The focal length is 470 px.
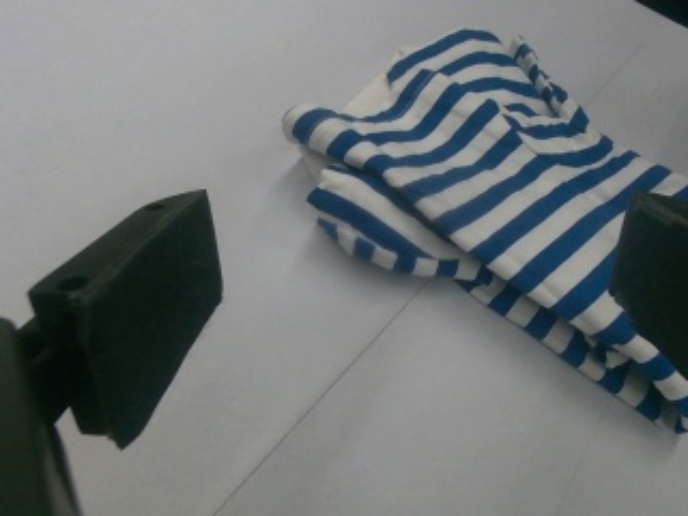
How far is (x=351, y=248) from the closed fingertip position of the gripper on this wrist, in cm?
8.9

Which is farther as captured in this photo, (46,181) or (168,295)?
(46,181)

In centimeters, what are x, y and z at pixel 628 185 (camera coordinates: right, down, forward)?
(14.1, -3.6, 21.8)

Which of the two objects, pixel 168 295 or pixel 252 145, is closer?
pixel 168 295

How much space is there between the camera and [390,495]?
160mm

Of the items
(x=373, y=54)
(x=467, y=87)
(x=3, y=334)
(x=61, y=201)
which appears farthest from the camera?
(x=373, y=54)

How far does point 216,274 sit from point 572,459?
0.156 meters

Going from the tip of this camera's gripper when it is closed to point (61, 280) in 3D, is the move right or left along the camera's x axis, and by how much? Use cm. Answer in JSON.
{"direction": "left", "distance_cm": 5.3}

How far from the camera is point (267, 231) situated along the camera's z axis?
0.212 meters

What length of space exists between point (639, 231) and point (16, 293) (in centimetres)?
20.5

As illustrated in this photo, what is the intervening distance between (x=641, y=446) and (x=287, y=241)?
0.562 feet

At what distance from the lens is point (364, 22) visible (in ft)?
1.005

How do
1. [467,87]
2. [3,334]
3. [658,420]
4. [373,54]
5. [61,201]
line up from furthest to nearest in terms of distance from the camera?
[373,54]
[467,87]
[61,201]
[658,420]
[3,334]

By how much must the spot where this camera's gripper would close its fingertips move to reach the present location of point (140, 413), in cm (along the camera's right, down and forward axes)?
(-4.6, 2.9, -3.1)

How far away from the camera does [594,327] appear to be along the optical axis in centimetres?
16.8

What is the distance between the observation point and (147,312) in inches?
3.01

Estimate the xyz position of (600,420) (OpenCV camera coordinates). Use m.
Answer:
(0.106, 0.067, 0.182)

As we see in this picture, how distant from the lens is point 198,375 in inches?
6.91

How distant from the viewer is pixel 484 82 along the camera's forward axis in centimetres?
23.9

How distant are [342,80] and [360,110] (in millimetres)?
30

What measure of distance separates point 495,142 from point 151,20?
0.690 feet

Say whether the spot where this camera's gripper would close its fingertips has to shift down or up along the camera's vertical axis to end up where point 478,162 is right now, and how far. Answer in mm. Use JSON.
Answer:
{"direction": "up", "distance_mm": 41}

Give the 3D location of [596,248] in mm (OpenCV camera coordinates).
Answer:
(105, -4, 185)

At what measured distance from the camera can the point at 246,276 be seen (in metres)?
0.199

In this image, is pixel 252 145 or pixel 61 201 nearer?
pixel 61 201

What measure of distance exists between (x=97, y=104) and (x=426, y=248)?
17.8cm

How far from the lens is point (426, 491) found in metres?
0.162
